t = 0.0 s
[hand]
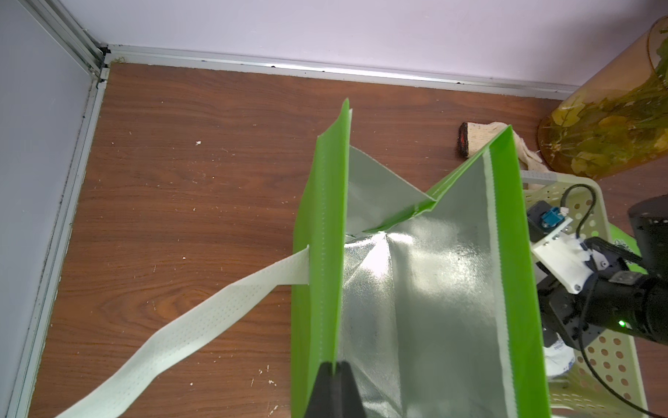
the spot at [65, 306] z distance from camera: 12.5 in
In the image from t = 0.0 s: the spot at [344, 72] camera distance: 19.0 in
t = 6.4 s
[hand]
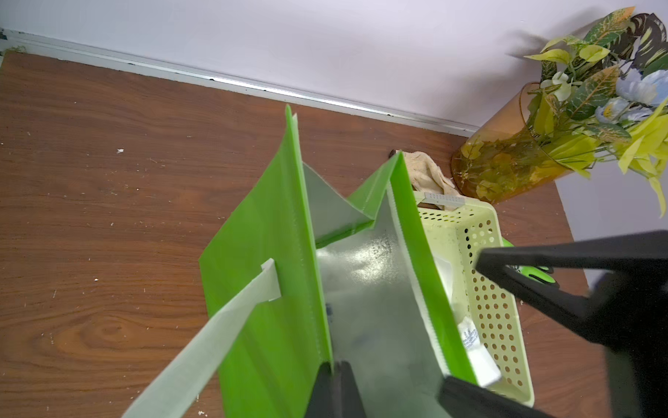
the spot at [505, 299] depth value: 15.9 in
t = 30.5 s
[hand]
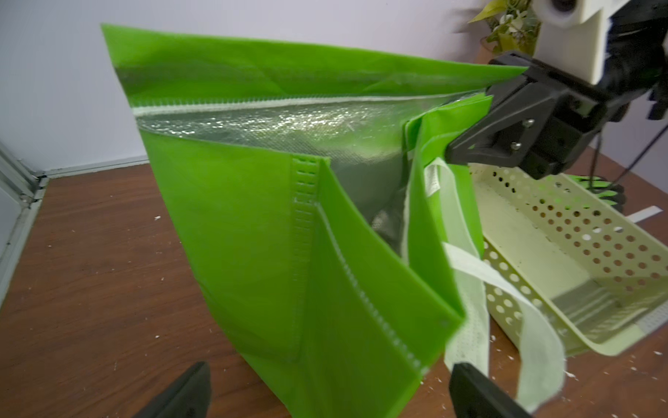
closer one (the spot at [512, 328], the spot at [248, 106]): the spot at [248, 106]
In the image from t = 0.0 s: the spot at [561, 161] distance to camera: 18.3 in
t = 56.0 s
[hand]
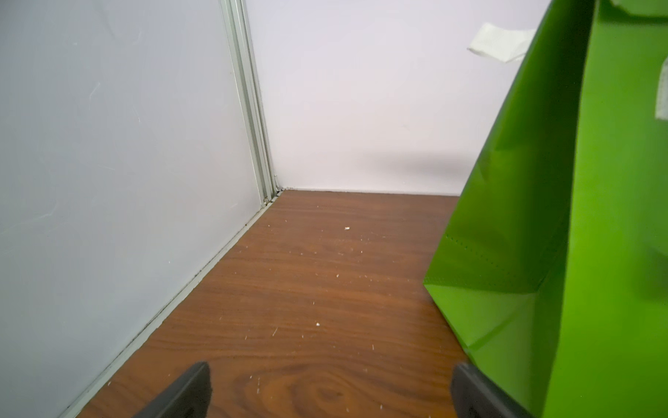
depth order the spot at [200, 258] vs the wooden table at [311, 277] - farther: the spot at [200, 258]
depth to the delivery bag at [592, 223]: 4.3 in
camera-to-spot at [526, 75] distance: 5.4 in
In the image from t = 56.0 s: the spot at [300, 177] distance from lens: 22.7 in
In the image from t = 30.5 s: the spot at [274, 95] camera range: 4.5 in
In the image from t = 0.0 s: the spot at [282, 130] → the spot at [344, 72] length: 6.3 in
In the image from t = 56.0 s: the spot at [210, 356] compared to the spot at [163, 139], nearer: the spot at [210, 356]
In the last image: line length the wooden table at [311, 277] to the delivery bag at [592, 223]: 9.7 in
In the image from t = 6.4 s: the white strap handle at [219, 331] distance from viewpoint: 4.3 in
